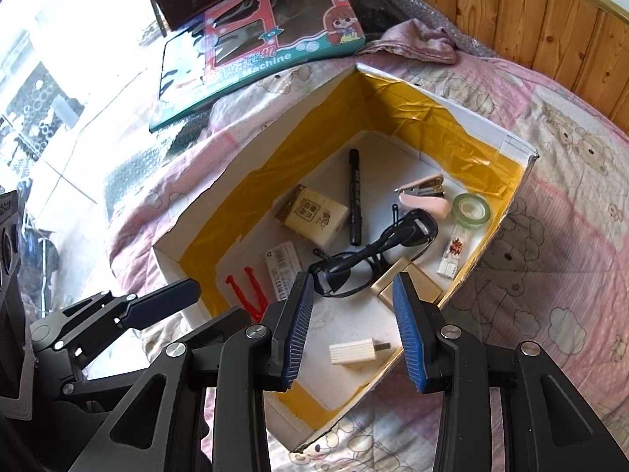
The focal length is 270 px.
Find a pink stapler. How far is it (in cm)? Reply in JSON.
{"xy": [425, 194], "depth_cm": 30.9}
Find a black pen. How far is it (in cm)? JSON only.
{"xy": [354, 198], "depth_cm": 33.4}
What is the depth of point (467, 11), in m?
0.408
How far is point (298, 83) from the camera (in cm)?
43.7
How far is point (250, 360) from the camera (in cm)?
6.4
